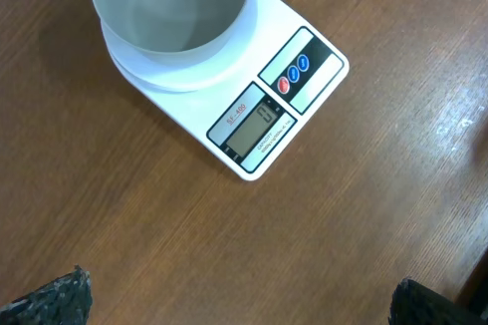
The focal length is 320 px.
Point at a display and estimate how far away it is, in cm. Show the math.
Location: (262, 118)
Edges: (234, 151), (270, 108)
Apparent size = sqrt((270 - 234)^2 + (151 - 108)^2) = 56 px
Physical size ≈ 5.2 cm
Distance = focal length * physical size / apparent size = 320 * 5.2 / 56 = 29.7 cm
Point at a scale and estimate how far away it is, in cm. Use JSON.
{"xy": [242, 98], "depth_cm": 29.5}
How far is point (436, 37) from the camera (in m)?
0.33
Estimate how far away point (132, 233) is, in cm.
30.0
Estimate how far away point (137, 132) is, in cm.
31.2
